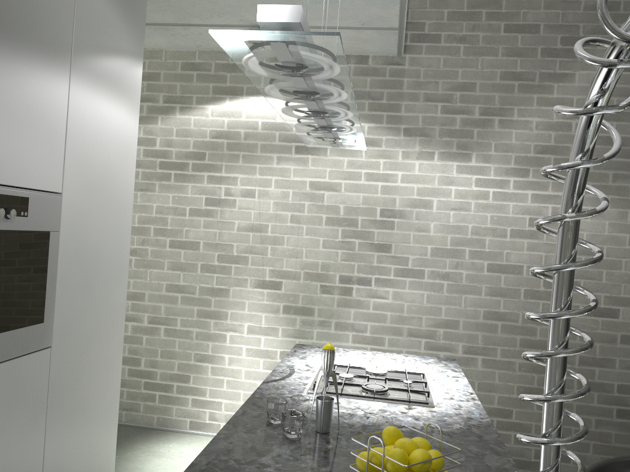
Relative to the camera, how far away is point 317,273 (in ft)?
13.6

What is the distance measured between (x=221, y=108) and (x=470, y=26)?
77.4 inches

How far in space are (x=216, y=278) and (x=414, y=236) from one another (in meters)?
1.55

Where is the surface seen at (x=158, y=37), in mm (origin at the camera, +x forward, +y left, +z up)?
(4065, 1167, 1478)

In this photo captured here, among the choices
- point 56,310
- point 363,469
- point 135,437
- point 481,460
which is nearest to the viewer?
point 363,469

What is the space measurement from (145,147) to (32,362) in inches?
92.2

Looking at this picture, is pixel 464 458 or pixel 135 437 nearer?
pixel 464 458

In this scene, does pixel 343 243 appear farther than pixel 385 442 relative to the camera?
Yes

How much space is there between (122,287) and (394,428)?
218cm

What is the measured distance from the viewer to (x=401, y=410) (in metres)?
2.03

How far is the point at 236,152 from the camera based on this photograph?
4232 millimetres

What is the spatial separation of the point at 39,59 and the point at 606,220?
3.64m

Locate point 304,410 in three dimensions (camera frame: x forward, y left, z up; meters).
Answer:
(1.86, 0.03, -0.59)

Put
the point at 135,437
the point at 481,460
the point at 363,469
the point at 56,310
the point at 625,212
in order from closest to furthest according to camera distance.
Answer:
the point at 363,469, the point at 481,460, the point at 56,310, the point at 625,212, the point at 135,437

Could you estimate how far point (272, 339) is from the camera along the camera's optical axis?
4.19 meters

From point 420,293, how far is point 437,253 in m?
0.32

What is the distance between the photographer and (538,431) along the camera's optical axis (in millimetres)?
3922

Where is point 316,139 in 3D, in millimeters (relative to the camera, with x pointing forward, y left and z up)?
(2427, -7, 431)

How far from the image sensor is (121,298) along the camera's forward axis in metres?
3.12

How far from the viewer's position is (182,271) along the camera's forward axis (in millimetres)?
4285

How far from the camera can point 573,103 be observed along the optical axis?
391 cm

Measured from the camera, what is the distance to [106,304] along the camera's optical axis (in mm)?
2950

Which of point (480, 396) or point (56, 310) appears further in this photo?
point (480, 396)
